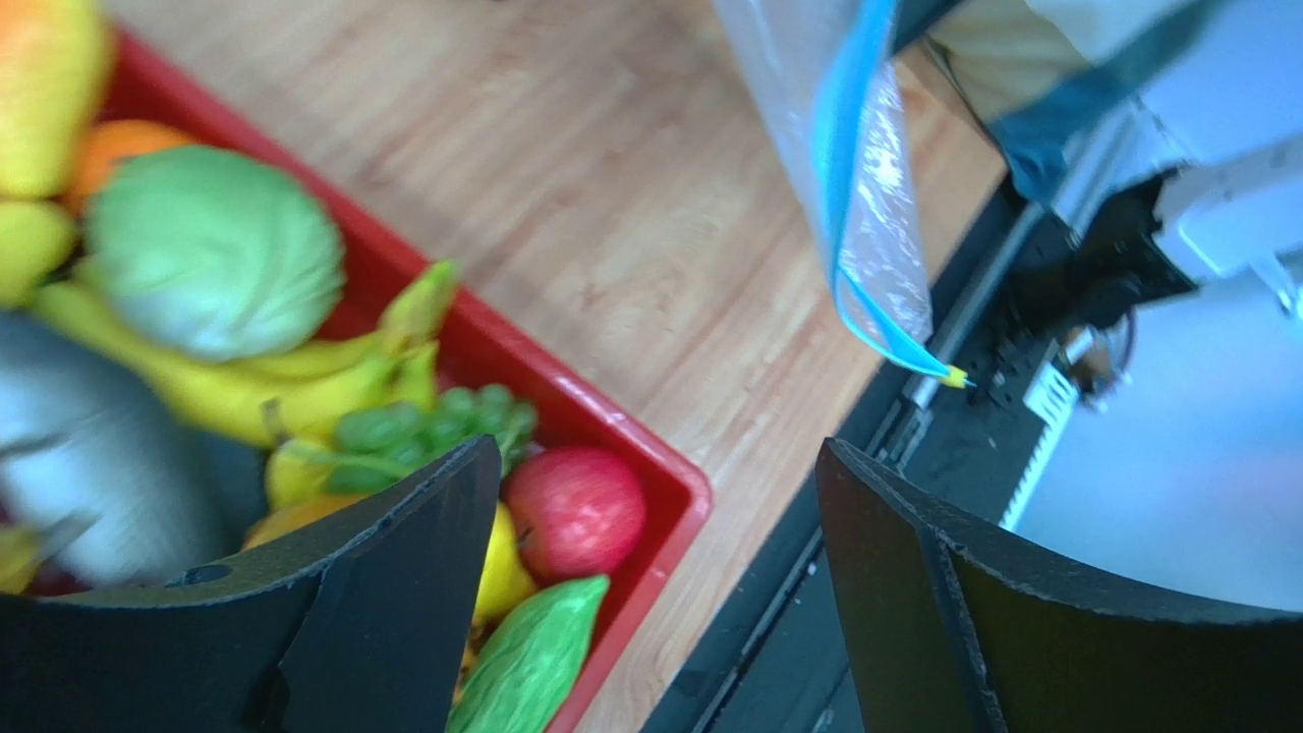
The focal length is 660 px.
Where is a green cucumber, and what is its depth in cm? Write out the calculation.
Location: (517, 688)
Endpoints: (490, 636), (576, 679)
Size in pixels = √((576 − 490)² + (679 − 636)²) = 96 px
Actual size ≈ 4.7 cm
Distance from the camera = focal length × actual size ÷ size in pixels = 660 × 4.7 ÷ 96 = 32.3 cm
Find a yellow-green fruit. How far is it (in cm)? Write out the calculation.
Location: (38, 230)
Endpoints: (38, 201), (38, 286)
Size in pixels = 286 − 201 = 85 px
Actual size ≈ 3.8 cm
Distance from the camera = focal length × actual size ÷ size in pixels = 660 × 3.8 ÷ 85 = 29.5 cm
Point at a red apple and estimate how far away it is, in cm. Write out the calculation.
Location: (572, 495)
Endpoints: (558, 448), (597, 574)
Size in pixels = √((597 − 558)² + (574 − 448)²) = 132 px
Actual size ≈ 7.1 cm
Distance from the camera = focal length × actual size ÷ size in pixels = 660 × 7.1 ÷ 132 = 35.5 cm
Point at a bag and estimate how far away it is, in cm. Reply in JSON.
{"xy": [811, 44], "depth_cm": 27.9}
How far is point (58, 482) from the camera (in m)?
0.249
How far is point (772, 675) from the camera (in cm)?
44.6
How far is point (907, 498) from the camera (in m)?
0.109
